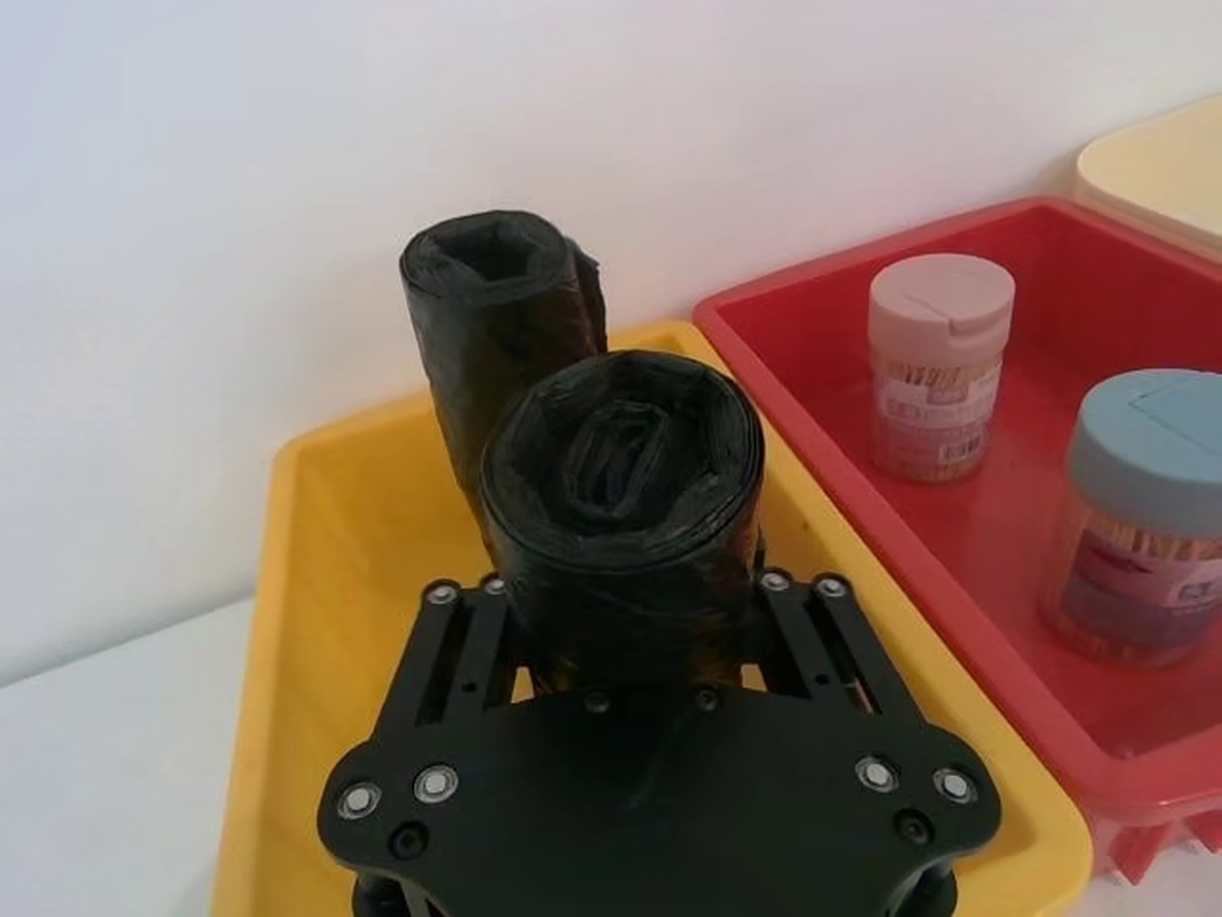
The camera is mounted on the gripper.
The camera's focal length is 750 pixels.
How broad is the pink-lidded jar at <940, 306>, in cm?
4.6 centimetres

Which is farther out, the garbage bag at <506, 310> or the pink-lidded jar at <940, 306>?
The pink-lidded jar

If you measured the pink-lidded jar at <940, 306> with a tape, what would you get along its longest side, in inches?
3.6 inches

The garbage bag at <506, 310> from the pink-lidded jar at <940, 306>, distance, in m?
0.176 metres

